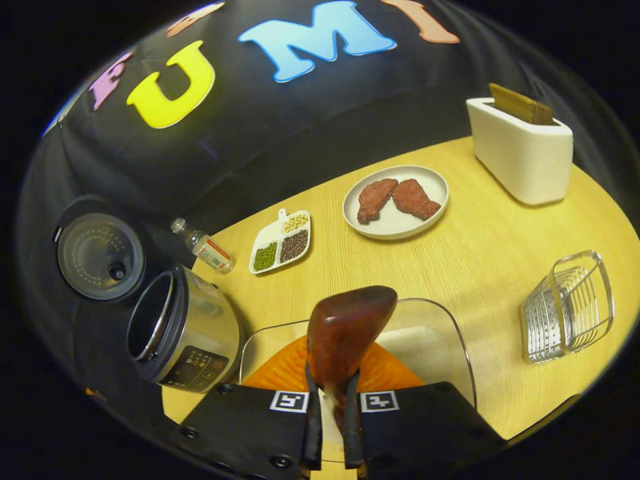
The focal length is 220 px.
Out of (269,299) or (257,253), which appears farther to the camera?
(257,253)

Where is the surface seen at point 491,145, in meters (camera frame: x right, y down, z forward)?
(0.293, -0.191, 0.245)

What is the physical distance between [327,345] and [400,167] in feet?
1.436

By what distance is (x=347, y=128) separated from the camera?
496mm

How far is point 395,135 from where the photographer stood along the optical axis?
506 millimetres

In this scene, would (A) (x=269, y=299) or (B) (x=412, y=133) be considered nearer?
(A) (x=269, y=299)

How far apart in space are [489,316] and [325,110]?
59.1cm

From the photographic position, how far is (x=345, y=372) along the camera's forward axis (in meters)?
0.076

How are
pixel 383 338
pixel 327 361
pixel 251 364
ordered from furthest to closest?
pixel 251 364, pixel 383 338, pixel 327 361

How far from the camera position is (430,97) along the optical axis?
405 mm

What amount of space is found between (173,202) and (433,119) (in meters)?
0.875

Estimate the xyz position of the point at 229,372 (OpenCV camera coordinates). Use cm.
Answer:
(-14.6, 23.1, 25.1)

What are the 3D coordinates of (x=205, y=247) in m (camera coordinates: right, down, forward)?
(-0.272, 0.019, 0.453)

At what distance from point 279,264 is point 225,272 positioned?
197 mm

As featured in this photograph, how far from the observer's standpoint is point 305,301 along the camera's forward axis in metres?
0.338

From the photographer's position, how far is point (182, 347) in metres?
0.199

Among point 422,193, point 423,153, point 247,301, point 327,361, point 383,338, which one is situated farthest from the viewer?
point 423,153

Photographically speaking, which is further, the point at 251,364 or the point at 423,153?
the point at 423,153

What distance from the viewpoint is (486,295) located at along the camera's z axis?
19.6 cm

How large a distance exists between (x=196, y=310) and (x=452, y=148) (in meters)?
0.669

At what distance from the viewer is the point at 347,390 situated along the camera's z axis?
71mm

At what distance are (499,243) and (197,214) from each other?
82.3 cm

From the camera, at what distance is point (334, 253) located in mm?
381
